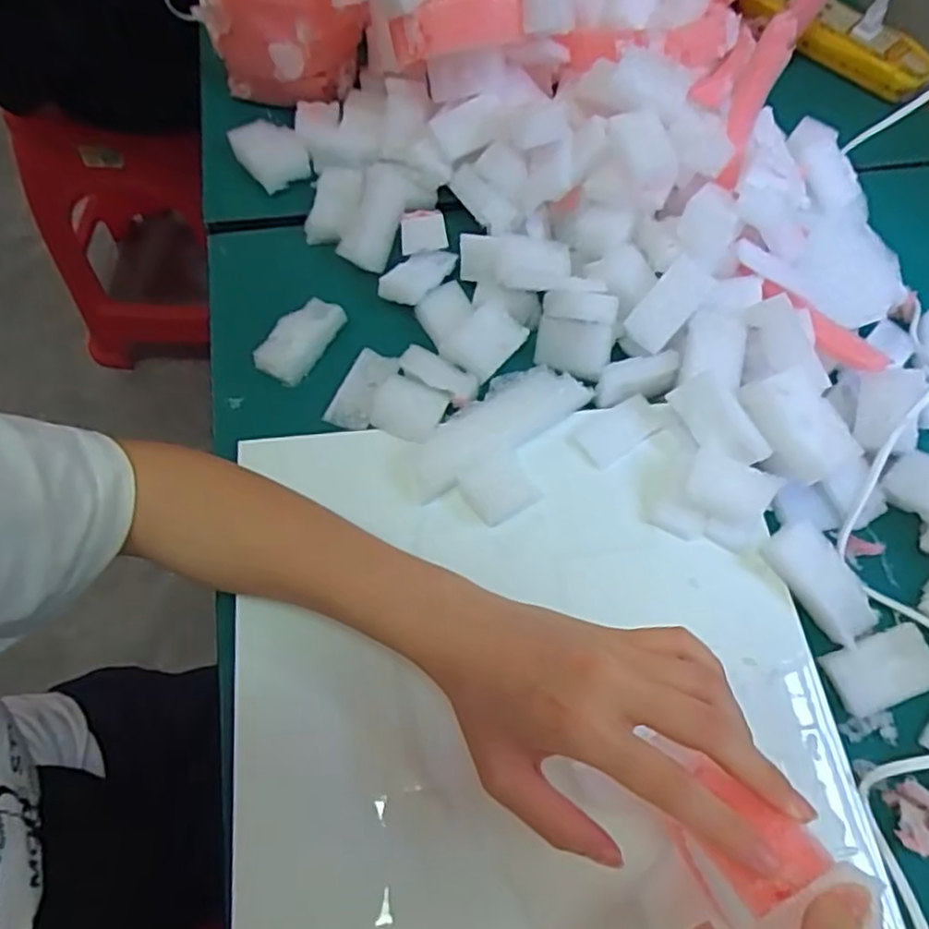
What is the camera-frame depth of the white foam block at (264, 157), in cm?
50.6
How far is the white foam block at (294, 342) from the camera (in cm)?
44.3
